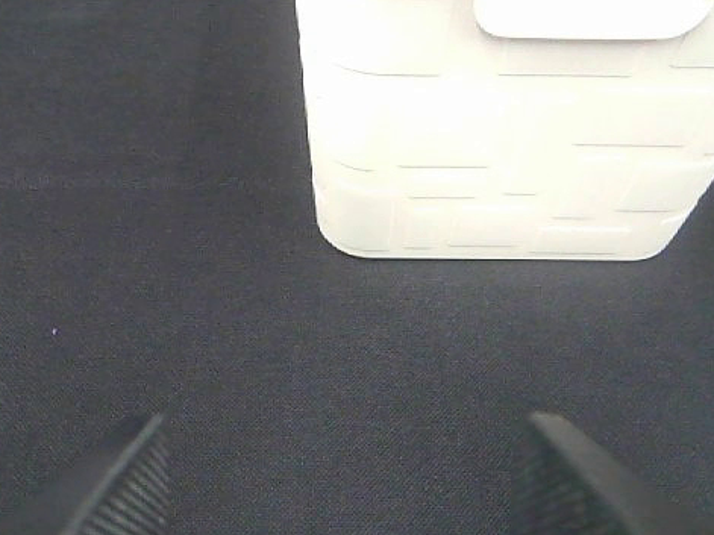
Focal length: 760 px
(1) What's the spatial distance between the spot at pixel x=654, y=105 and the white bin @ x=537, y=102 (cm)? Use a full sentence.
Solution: From the spot at pixel x=654, y=105 to the white bin @ x=537, y=102 it is 5.4 centimeters.
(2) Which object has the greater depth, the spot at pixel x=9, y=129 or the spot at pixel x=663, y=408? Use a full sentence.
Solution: Out of the spot at pixel x=9, y=129 and the spot at pixel x=663, y=408, the one further from the camera is the spot at pixel x=9, y=129.
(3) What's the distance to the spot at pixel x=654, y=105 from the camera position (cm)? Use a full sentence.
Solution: In camera coordinates, the spot at pixel x=654, y=105 has a depth of 35.4 centimeters.
